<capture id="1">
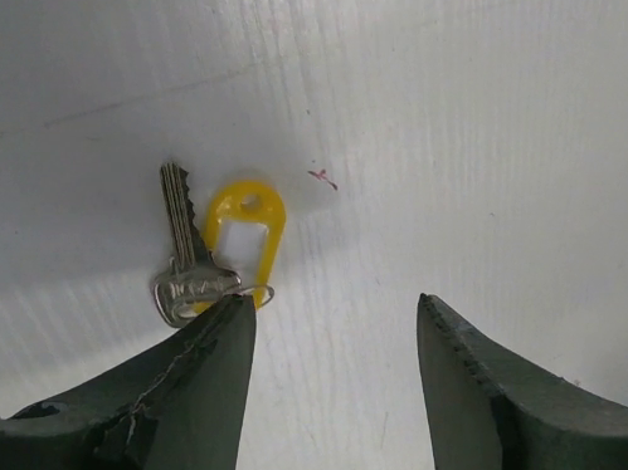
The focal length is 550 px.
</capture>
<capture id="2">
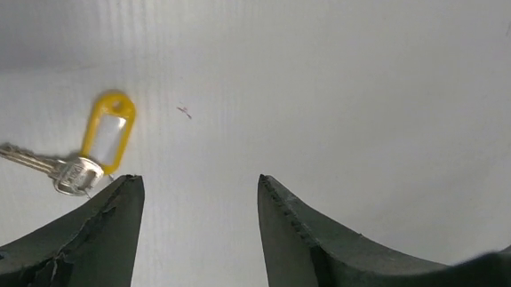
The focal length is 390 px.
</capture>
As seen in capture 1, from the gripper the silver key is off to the left.
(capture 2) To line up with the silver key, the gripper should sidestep left.
